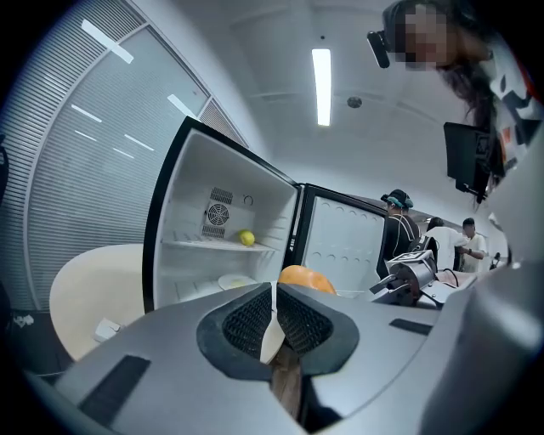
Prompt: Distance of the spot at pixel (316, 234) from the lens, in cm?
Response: Approximately 42.5 cm.

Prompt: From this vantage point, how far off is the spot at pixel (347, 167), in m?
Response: Approximately 2.470 m.

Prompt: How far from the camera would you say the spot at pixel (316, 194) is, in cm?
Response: Approximately 42.8 cm.

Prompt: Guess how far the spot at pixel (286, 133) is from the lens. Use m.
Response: Approximately 2.839 m.

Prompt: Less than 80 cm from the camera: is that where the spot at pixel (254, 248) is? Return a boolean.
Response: True

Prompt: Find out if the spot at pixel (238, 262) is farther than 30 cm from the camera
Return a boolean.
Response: True

